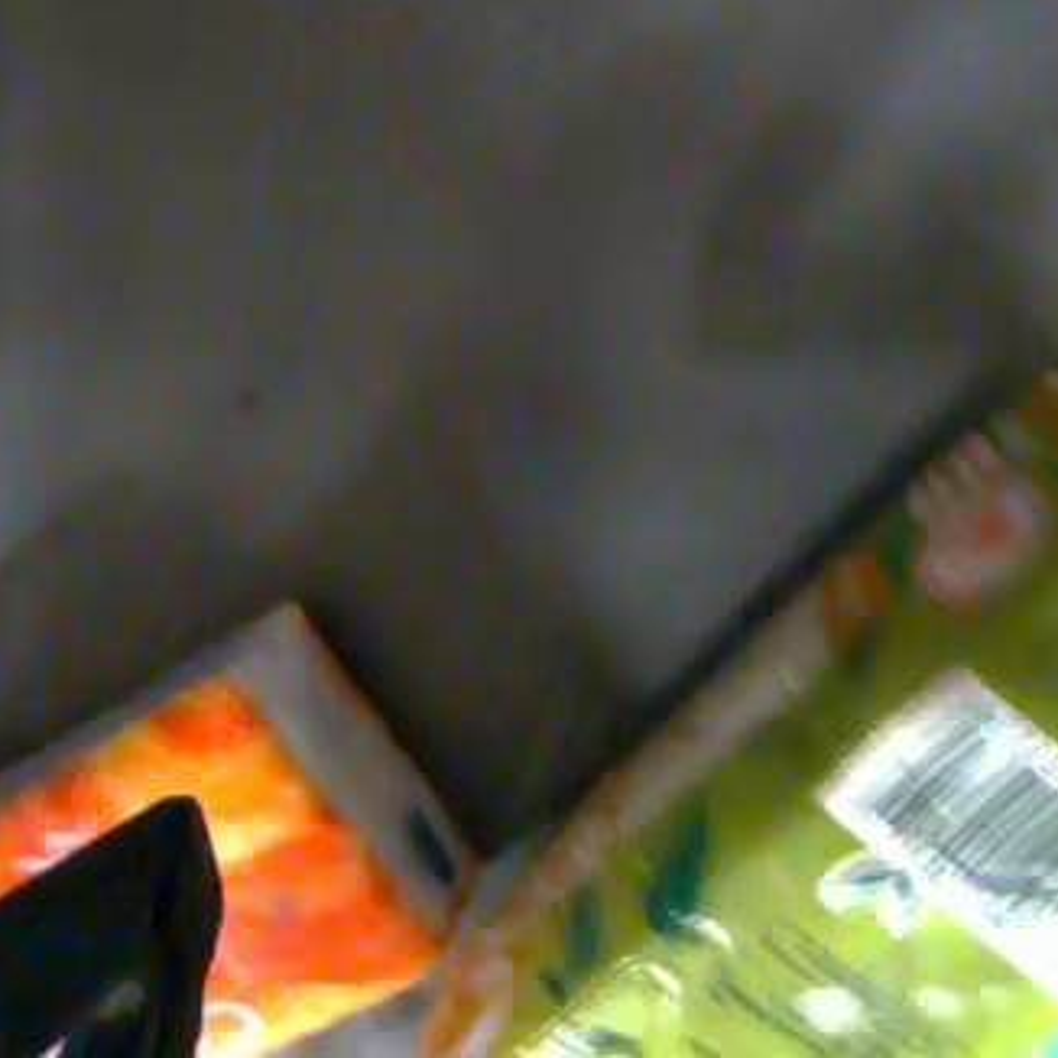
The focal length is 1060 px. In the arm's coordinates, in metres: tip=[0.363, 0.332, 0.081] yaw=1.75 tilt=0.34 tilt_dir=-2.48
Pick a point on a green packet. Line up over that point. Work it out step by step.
Green packet: at (816, 890)
Going straight down, the gripper lands at: (704, 733)
Offset right in the picture ≈ 0.014 m
Offset up in the picture ≈ -0.010 m
Picture right, in the arm's axes = (cos(yaw), sin(yaw)) = (cos(1.75), sin(1.75)) = (-0.178, 0.984)
Picture up, in the arm's axes = (-sin(yaw), cos(yaw)) = (-0.984, -0.178)
Move = offset right × picture right + offset up × picture up = 0.014 × (-0.178, 0.984) + (-0.010) × (-0.984, -0.178) = (0.007, 0.016) m
Goal = tip + move = (0.363, 0.332) + (0.007, 0.016) = (0.370, 0.348) m
Distance to move = √(0.007² + 0.016²) = 0.017 m
Lined up before moving (within 0.02 m)? 0.017 < 0.02, so yes
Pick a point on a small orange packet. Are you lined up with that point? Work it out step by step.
Small orange packet: at (261, 738)
Going straight down, the gripper lands at: (704, 733)
Offset right in the picture ≈ -0.060 m
Offset up in the picture ≈ -0.007 m
Picture right, in the arm's axes = (cos(yaw), sin(yaw)) = (cos(1.75), sin(1.75)) = (-0.178, 0.984)
Picture up, in the arm's axes = (-sin(yaw), cos(yaw)) = (-0.984, -0.178)
Move = offset right × picture right + offset up × picture up = -0.060 × (-0.178, 0.984) + (-0.007) × (-0.984, -0.178) = (0.018, -0.058) m
Goal = tip + move = (0.363, 0.332) + (0.018, -0.058) = (0.381, 0.274) m
Distance to move = √(0.018² + (-0.058)²) = 0.061 m
Lined up (within 0.02 m)? 0.061 ≥ 0.02, so no
